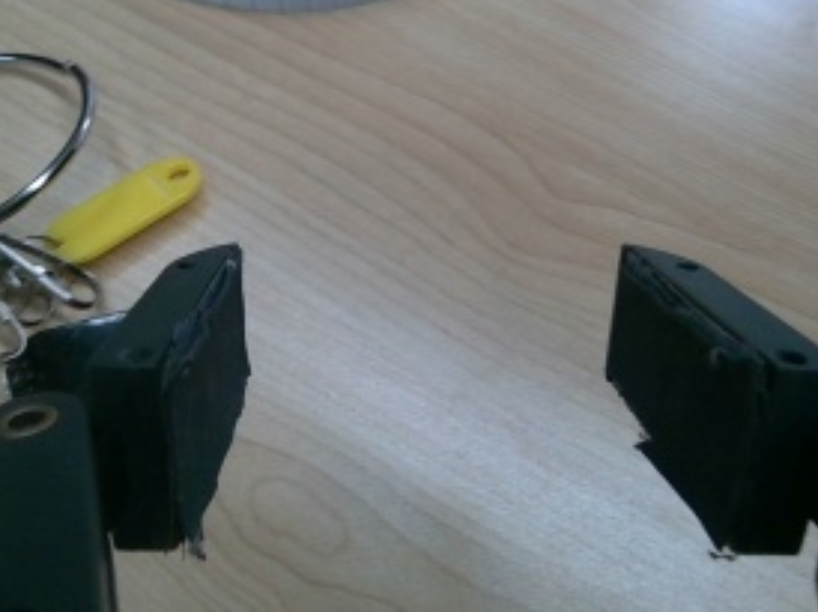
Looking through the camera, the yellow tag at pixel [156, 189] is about 18.8 centimetres away.
